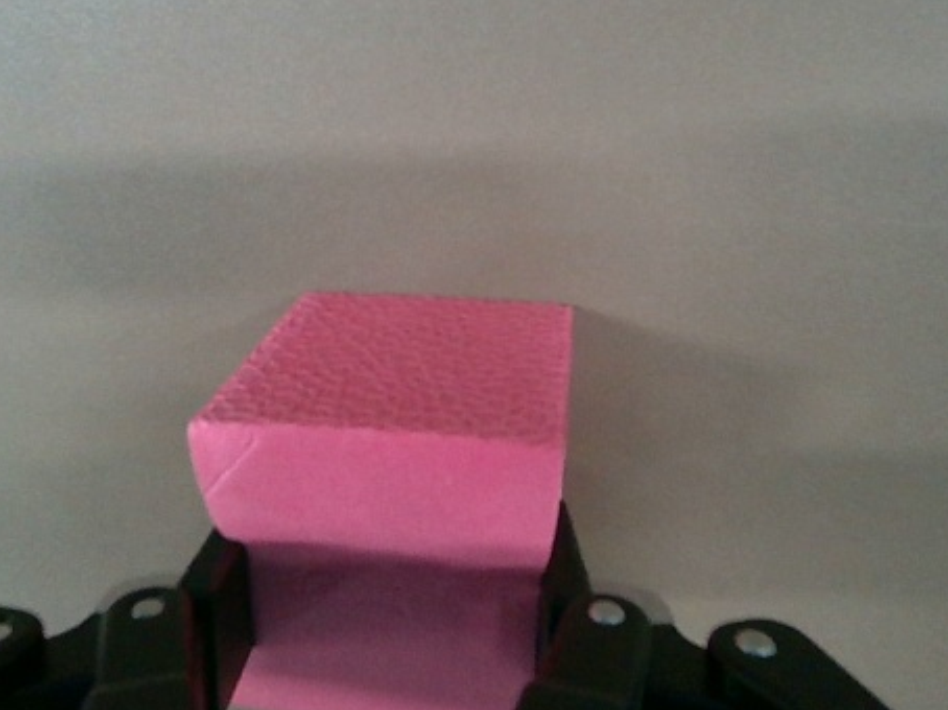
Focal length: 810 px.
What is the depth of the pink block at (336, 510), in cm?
12.8
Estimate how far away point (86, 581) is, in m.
0.212
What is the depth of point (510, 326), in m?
0.160
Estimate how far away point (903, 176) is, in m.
0.155
